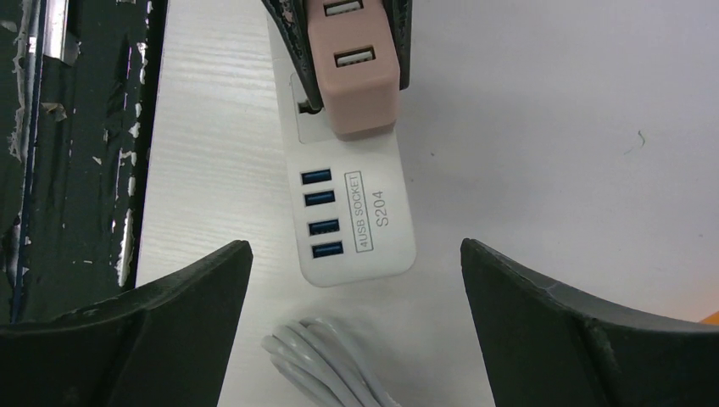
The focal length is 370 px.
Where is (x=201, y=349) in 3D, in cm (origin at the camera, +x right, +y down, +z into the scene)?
(-4.4, 4.1, 10.3)

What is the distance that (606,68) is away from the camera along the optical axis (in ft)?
0.760

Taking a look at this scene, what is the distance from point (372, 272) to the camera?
5.89 inches

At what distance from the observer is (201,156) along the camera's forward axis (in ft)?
0.733

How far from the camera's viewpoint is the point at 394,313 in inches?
9.11

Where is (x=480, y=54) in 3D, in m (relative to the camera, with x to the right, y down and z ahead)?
(0.077, -0.094, 0.228)

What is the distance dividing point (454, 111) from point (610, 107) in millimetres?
102

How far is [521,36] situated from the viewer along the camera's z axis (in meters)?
0.229

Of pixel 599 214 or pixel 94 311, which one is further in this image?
pixel 599 214

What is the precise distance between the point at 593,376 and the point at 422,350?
178mm

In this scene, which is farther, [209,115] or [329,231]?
[209,115]

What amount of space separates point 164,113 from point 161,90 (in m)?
0.014

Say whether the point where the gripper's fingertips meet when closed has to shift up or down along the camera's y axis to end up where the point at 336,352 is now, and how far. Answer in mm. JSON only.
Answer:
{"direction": "down", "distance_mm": 65}

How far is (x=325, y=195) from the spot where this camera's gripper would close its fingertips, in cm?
2.5

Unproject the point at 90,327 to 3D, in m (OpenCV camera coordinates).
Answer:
(-0.046, 0.021, 0.063)

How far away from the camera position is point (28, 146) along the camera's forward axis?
0.216 meters

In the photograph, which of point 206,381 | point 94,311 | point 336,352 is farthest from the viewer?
point 336,352

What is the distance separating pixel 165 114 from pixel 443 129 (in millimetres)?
170

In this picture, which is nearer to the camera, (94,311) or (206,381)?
(94,311)

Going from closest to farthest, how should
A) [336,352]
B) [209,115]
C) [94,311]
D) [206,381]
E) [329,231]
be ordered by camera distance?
1. [94,311]
2. [206,381]
3. [329,231]
4. [336,352]
5. [209,115]

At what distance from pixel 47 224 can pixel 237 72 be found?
147 mm

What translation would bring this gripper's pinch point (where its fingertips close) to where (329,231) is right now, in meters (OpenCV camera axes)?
(-0.010, -0.006, 0.003)

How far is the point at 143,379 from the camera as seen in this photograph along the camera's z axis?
0.076m

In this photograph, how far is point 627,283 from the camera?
0.237m

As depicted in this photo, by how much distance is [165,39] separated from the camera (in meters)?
0.221

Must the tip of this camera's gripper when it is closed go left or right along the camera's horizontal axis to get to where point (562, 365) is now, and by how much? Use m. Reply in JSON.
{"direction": "right", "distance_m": 0.044}

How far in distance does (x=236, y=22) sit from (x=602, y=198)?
25.6cm
